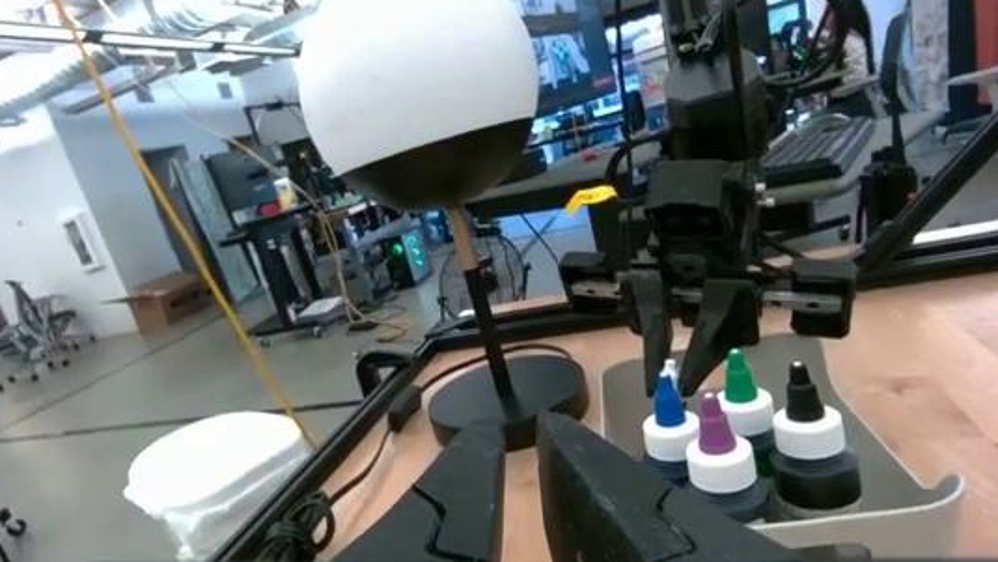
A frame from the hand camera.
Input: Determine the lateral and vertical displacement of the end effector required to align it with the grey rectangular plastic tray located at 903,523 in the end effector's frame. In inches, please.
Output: Right 6.4 inches and down 3.8 inches
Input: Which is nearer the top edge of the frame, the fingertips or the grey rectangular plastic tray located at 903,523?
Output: The fingertips
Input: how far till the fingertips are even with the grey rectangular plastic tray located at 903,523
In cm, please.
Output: ~9.6 centimeters
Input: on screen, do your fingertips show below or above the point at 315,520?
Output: Above
